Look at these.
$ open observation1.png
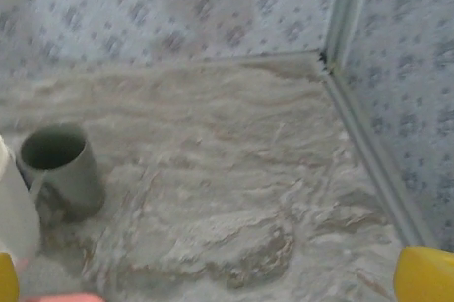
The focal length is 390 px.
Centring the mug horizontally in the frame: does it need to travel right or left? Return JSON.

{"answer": "right"}

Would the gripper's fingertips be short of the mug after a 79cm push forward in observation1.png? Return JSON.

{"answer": false}

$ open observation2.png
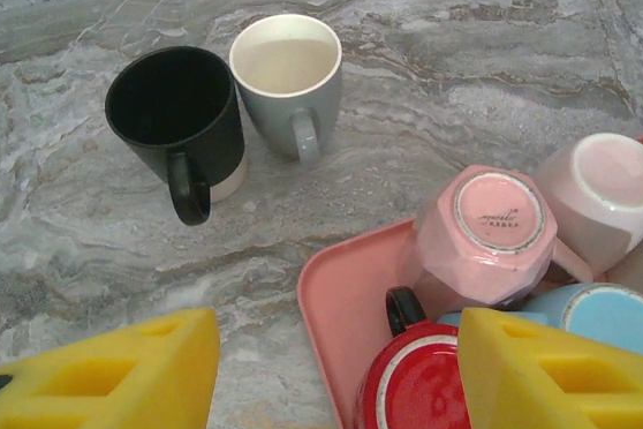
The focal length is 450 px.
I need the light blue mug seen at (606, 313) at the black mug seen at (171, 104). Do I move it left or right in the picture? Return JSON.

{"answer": "left"}

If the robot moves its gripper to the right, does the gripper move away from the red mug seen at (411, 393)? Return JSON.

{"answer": false}

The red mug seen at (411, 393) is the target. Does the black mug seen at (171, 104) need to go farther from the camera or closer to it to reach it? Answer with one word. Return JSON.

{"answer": "closer"}

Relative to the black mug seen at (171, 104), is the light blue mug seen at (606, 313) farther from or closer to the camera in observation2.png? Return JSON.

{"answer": "closer"}

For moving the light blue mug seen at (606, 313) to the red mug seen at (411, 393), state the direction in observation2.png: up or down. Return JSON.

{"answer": "down"}

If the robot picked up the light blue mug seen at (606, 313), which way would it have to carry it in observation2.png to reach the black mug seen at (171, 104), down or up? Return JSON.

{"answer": "up"}

